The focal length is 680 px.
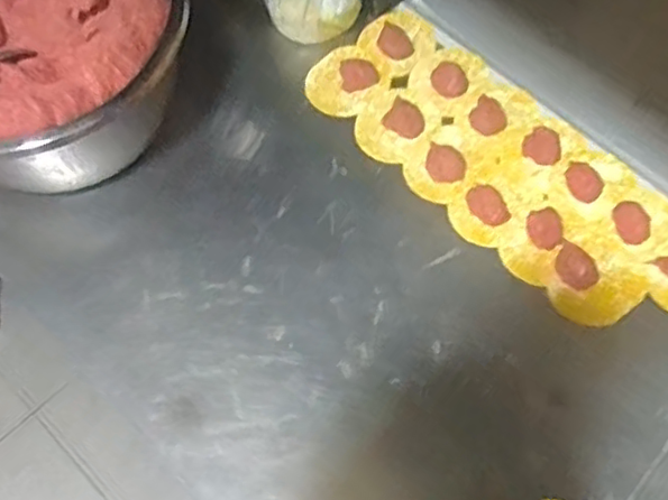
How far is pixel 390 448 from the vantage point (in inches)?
21.78

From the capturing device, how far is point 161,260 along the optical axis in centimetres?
61.8

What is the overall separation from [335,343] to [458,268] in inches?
5.19

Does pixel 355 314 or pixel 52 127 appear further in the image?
pixel 355 314

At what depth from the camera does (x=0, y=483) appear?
50.36 inches

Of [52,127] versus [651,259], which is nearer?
[52,127]

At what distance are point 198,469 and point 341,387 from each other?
0.14 m

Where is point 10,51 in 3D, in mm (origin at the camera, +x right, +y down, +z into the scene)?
(-272, -163, 604)

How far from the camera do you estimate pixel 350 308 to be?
60.2cm

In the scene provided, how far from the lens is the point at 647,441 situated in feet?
1.78

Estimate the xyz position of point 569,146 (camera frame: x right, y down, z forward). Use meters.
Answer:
(0.225, -0.094, 0.673)

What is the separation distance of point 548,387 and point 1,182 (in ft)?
1.62

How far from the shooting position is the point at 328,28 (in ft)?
2.36

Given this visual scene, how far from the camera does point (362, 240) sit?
63.7 centimetres

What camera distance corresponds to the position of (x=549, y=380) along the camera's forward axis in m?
0.57

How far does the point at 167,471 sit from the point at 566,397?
33.5 centimetres

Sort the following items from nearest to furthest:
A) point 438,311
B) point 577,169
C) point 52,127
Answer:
point 52,127, point 438,311, point 577,169

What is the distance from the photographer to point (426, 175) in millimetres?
669

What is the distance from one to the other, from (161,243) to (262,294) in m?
0.10

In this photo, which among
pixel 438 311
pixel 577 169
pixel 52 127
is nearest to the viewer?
pixel 52 127

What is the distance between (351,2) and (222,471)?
46.8 centimetres

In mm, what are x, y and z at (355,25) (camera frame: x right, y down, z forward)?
(22, -226, 748)

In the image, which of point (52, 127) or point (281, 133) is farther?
point (281, 133)
